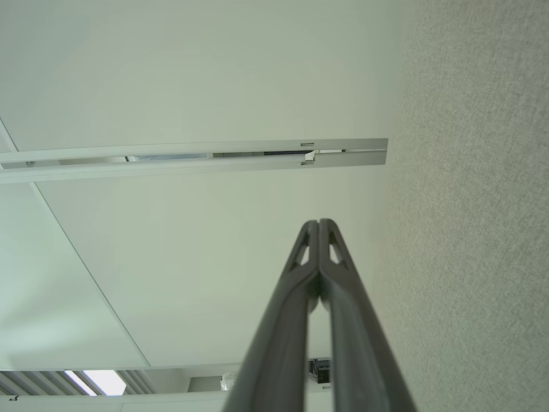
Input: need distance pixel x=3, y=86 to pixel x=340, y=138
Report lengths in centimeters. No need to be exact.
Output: 81 cm.
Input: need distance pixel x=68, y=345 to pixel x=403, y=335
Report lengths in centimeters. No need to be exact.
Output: 145 cm.
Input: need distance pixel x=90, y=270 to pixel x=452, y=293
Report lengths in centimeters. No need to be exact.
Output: 112 cm.
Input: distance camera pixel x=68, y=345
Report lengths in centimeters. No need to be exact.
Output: 126 cm.
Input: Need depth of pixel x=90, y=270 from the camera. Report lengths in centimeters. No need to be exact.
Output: 102 cm.
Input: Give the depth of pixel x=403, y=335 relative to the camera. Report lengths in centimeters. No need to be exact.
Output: 34 cm.
